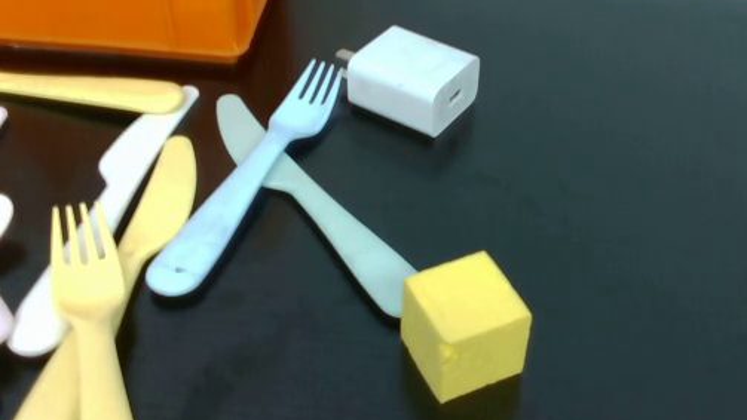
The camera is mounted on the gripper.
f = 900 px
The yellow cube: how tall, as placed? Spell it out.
Three centimetres
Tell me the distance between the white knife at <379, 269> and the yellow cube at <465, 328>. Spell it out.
Seven centimetres
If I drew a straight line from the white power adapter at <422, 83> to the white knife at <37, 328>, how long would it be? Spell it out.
Nineteen centimetres
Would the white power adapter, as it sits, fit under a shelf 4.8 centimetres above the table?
Yep
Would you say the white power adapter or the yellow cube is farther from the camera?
The white power adapter
